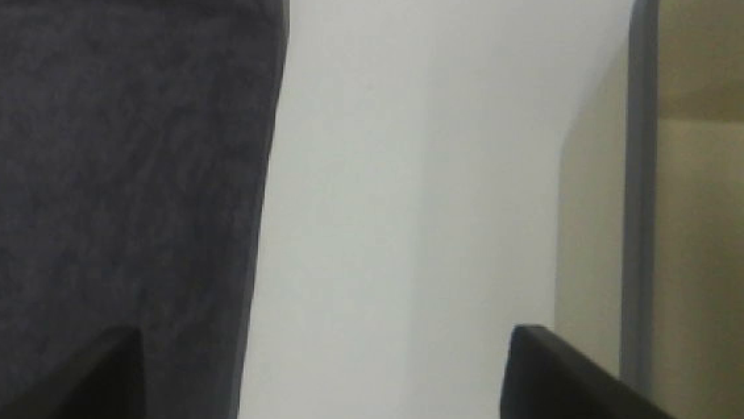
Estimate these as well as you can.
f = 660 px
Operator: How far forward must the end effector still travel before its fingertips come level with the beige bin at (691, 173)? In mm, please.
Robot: 306 mm
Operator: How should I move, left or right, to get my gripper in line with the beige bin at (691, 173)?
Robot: Right
